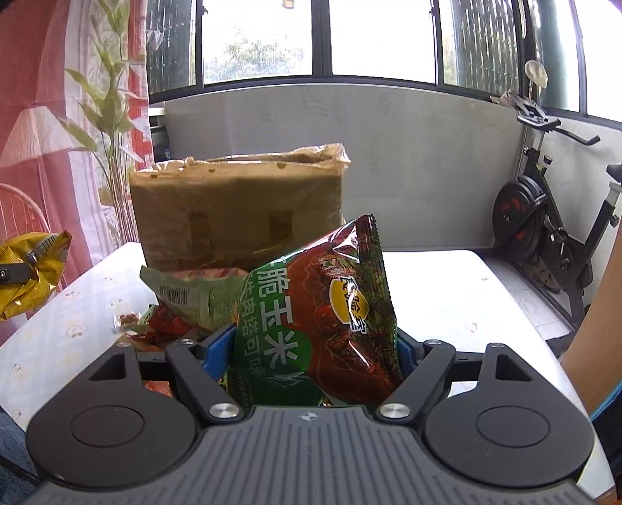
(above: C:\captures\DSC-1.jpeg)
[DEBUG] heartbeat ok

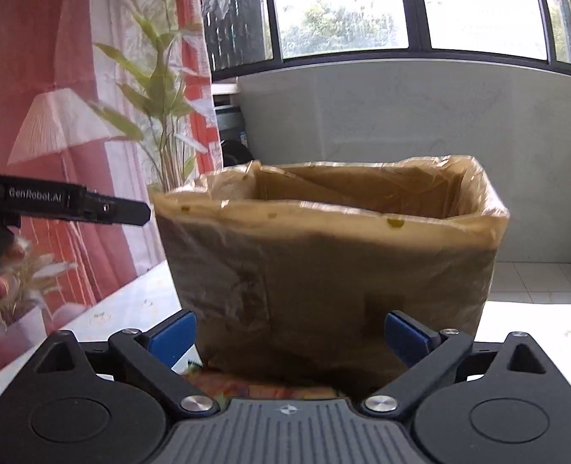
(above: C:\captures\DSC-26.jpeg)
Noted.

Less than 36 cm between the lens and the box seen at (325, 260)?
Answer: Yes
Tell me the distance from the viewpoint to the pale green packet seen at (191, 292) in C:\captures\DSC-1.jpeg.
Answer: 27.5 cm
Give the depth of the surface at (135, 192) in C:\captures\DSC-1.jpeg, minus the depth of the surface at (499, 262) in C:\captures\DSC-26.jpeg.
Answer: -100.3 cm
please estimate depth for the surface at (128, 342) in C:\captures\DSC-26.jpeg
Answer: 8.0 cm
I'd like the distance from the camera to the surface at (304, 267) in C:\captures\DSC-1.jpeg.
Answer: 12.2 cm
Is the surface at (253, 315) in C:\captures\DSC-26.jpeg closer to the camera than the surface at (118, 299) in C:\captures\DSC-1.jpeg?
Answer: Yes
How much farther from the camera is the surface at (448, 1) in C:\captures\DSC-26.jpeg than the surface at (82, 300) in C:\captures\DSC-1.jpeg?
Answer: 61.5 cm
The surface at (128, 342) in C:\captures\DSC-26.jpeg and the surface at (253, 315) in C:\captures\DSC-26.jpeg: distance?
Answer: 19.8 cm
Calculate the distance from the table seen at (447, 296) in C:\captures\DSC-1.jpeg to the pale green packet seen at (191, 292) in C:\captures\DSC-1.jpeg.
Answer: 39.8 cm
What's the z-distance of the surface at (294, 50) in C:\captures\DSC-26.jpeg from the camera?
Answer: 144.0 cm
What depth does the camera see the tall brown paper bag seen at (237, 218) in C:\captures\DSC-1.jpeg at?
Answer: 34.3 cm
